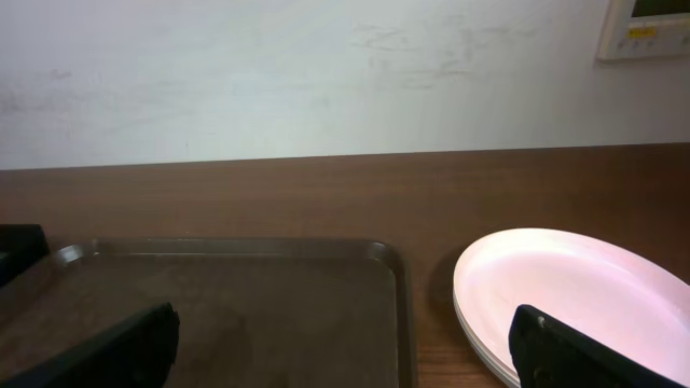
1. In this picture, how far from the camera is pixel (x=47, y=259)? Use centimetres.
39.4
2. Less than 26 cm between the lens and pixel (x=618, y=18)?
no
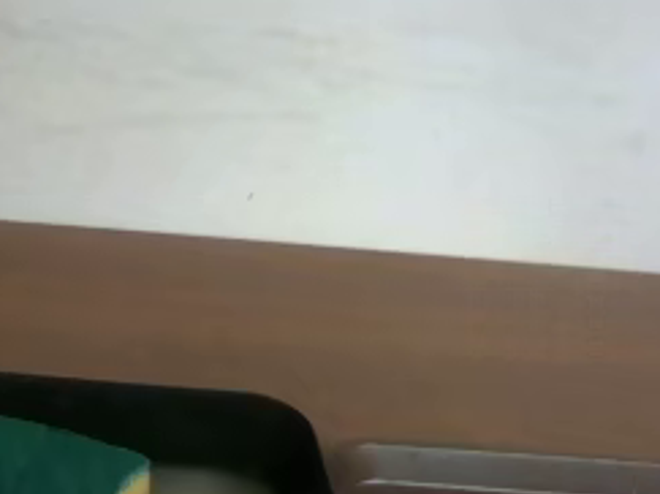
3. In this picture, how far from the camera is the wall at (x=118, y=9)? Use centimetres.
55.7
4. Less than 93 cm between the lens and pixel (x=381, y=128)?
yes
